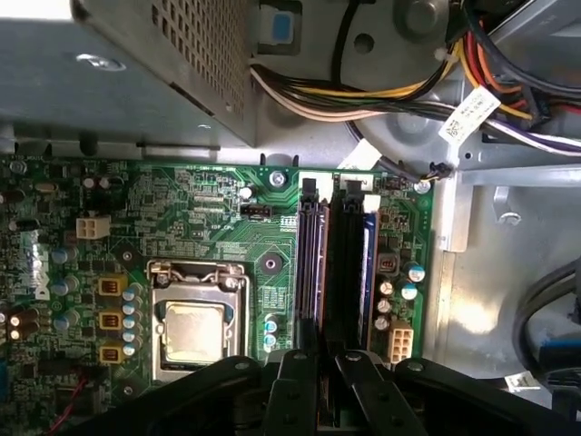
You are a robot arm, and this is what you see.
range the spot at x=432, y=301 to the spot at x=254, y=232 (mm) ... 105
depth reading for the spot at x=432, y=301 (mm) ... 198
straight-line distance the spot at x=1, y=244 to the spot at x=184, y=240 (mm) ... 98
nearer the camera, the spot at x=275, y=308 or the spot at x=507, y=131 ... spot at x=507, y=131
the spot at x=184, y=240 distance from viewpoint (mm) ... 184
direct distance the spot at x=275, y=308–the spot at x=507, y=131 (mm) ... 139
